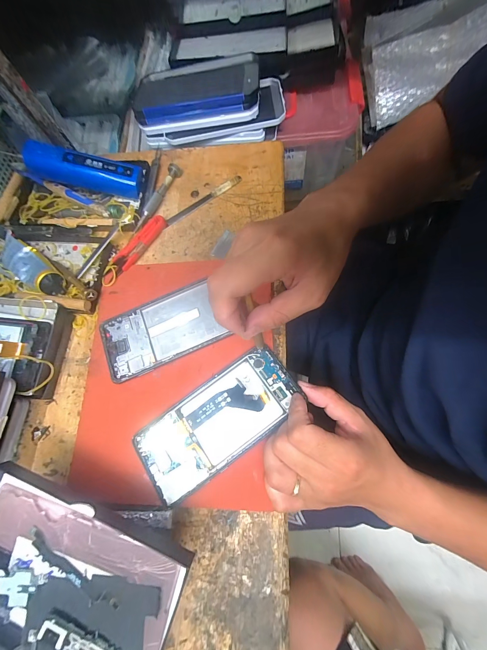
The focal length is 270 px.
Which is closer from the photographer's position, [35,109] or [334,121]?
[35,109]

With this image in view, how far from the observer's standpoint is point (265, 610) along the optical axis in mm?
224

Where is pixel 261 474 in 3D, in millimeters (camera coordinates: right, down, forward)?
(17, 136, 248)

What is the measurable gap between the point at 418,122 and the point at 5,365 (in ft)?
1.617

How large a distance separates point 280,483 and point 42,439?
248mm

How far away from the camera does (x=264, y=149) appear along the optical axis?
37.0 centimetres

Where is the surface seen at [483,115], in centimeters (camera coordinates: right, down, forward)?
(20.7, -18.0, 23.6)

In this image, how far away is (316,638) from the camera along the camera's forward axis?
39.9 centimetres

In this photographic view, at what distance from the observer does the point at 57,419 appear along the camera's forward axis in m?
0.291

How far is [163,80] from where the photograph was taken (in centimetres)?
39.7

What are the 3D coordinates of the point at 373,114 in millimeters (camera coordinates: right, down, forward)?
(235, -380, 493)

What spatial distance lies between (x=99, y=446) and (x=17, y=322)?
0.157 meters

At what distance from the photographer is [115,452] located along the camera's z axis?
274 millimetres

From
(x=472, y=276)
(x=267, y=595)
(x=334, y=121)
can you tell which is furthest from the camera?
(x=334, y=121)

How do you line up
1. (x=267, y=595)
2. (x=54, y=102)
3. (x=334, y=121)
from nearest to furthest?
(x=267, y=595), (x=334, y=121), (x=54, y=102)

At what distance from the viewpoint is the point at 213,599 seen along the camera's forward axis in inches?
9.03

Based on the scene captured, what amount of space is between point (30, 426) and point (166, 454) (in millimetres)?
157

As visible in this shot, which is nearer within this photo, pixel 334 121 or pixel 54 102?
pixel 334 121

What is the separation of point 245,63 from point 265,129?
88mm

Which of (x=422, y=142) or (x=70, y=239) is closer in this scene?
(x=422, y=142)

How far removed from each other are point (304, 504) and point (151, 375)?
19.0 cm

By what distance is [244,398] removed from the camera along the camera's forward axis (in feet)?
0.840

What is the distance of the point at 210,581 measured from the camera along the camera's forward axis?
23.4 cm
